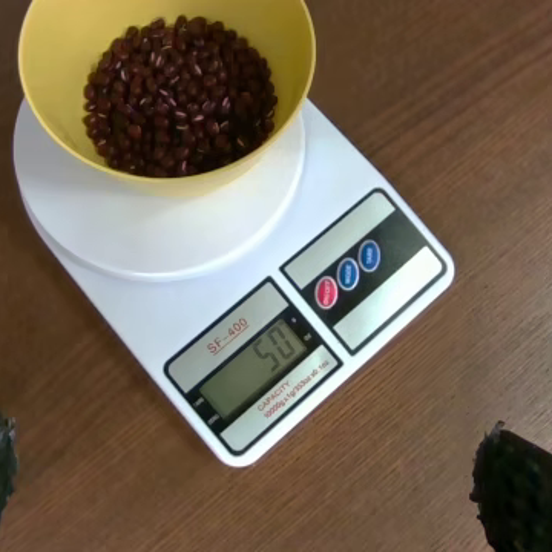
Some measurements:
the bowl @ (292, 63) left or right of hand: Right.
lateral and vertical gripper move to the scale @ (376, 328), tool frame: Right 6.1 centimeters, down 5.8 centimeters.
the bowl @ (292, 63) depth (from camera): 22.0 centimeters.
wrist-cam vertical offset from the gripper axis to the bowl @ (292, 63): Up 6.0 centimeters.
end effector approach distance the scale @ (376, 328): 13.8 centimeters.
